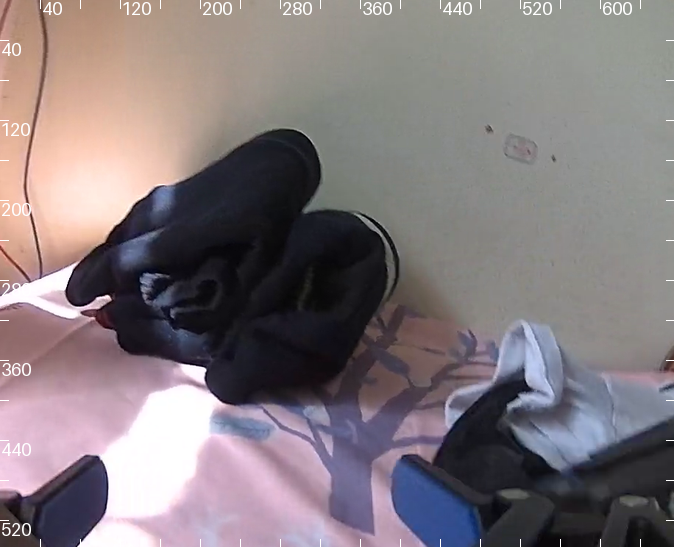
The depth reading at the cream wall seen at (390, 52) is 53.3 cm.
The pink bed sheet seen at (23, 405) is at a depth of 27.6 cm.
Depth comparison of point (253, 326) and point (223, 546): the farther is point (253, 326).
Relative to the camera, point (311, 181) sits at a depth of 44.1 cm.
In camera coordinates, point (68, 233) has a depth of 58.7 cm.
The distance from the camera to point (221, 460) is 28.0 cm.
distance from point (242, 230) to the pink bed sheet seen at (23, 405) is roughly 17.4 cm
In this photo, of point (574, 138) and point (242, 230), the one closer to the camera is point (242, 230).
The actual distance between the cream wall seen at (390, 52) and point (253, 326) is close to 34.0 cm.
